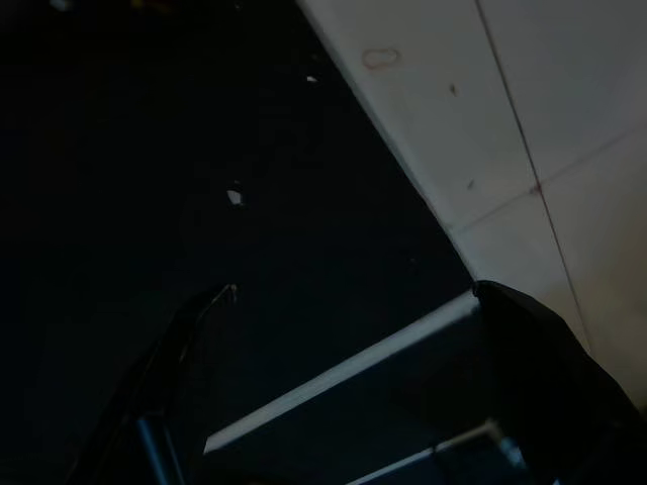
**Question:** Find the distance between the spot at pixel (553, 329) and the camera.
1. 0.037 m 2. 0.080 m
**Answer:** 2. 0.080 m

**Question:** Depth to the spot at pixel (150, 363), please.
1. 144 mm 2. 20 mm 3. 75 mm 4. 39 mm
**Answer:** 3. 75 mm

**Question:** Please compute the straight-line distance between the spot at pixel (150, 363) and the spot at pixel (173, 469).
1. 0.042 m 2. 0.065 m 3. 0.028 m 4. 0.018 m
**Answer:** 4. 0.018 m

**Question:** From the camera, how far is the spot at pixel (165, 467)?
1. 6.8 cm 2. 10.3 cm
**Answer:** 1. 6.8 cm

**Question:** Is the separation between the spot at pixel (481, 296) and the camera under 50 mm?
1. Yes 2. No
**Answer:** 2. No

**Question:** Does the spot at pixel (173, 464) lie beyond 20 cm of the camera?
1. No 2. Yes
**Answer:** 1. No

